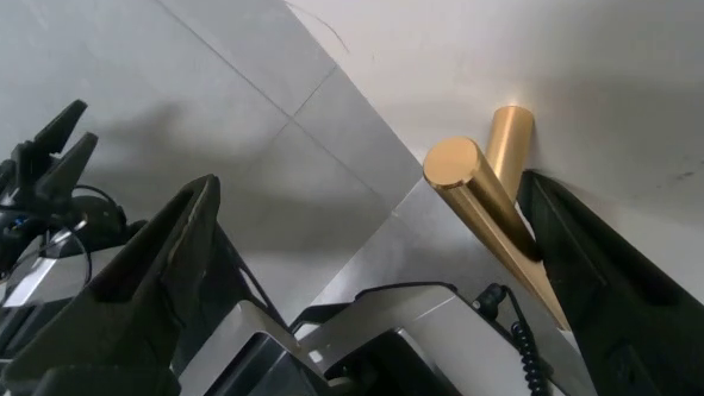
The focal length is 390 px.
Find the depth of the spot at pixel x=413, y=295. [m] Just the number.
0.764
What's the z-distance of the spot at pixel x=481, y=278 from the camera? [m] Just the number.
0.788
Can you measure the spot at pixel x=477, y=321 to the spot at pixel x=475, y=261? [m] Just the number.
0.139
